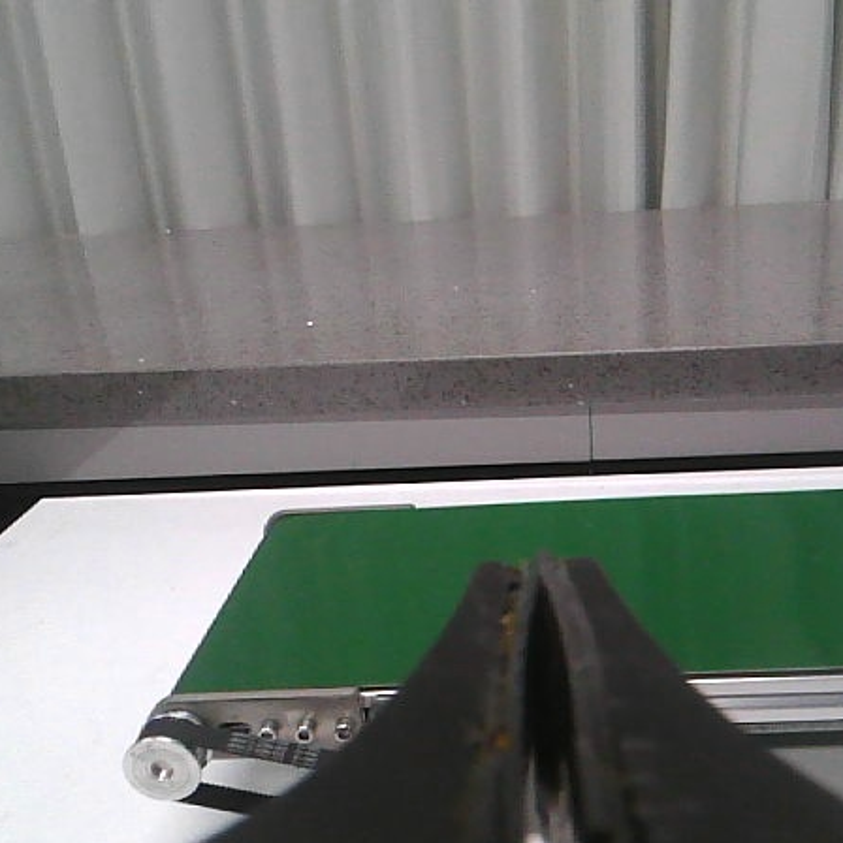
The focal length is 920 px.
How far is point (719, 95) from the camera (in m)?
1.152
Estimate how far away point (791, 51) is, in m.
1.107
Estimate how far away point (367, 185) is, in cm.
119.8
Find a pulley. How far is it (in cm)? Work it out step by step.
Location: (160, 761)
Endpoints: (124, 755), (197, 779)
Span in the image = √((197 − 124)² + (779 − 755)²) = 77 px
Actual span ≈ 2.7 cm
Distance from the camera = focal length × actual span ÷ span in the image = 920 × 2.7 ÷ 77 = 32.3 cm
